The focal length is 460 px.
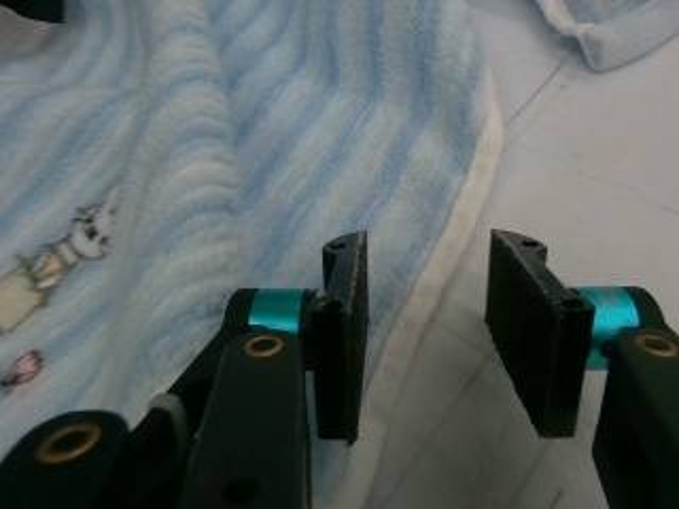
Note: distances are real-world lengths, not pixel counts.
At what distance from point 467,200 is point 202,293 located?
0.072 meters

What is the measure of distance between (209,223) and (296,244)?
0.023 metres

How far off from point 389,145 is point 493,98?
36 millimetres

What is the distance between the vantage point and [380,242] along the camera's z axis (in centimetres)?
12.4

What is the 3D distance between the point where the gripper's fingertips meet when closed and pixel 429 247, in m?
0.013

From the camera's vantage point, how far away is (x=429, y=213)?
0.125 metres

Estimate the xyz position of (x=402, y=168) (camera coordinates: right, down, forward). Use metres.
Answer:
(0.019, -0.025, 0.135)

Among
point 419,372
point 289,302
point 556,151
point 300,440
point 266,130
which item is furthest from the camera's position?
point 266,130

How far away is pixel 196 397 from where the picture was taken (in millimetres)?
69

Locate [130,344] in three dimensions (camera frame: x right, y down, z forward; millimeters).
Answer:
(-45, 20, 104)

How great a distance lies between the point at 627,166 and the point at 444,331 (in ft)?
0.227

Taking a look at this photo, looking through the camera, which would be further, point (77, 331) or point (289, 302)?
point (77, 331)

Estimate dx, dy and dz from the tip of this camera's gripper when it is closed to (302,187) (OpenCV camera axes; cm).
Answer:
(-3.0, -2.6, 2.8)

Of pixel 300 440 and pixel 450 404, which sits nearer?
pixel 300 440

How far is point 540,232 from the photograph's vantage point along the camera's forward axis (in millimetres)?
115

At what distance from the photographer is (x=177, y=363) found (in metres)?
0.099

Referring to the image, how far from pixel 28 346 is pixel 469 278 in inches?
4.70

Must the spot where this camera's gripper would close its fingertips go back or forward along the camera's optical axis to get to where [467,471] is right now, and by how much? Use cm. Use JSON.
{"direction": "back", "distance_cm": 2.0}

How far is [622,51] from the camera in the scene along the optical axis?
0.141 meters

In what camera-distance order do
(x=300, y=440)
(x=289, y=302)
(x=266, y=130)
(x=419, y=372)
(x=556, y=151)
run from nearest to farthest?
(x=300, y=440)
(x=289, y=302)
(x=419, y=372)
(x=556, y=151)
(x=266, y=130)

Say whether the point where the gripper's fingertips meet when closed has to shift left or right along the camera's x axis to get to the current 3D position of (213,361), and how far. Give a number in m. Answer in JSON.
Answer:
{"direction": "left", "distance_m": 0.038}

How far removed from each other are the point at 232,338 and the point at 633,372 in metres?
0.058

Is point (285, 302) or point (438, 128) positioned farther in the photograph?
point (438, 128)

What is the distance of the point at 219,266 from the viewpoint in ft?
0.368

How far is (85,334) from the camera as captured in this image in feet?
0.384

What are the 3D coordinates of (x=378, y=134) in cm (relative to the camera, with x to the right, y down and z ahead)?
(1.3, -3.8, 14.4)

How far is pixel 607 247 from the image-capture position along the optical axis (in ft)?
0.356
